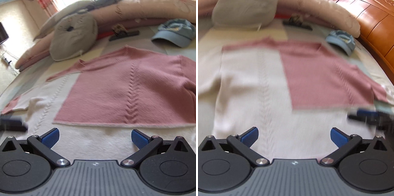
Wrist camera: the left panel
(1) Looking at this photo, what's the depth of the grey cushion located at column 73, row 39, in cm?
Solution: The depth is 49.4 cm.
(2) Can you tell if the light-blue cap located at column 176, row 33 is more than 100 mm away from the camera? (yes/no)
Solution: Yes.
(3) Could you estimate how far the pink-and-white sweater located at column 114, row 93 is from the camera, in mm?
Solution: Looks like 221 mm.
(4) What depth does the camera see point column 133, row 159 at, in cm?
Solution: 5.9 cm or so.
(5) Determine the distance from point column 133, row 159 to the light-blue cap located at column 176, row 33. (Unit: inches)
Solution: approx 17.1 in
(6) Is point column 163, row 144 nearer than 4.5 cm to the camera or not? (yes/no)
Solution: No.
